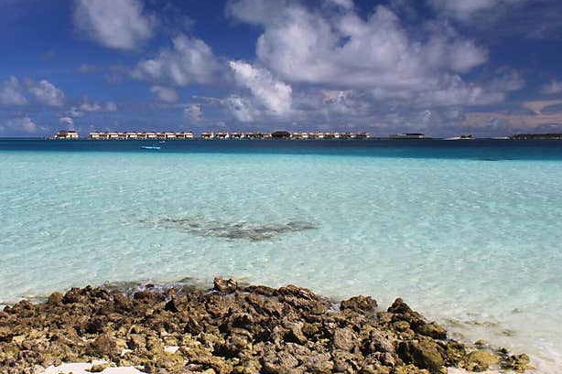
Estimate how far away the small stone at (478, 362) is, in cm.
496.9
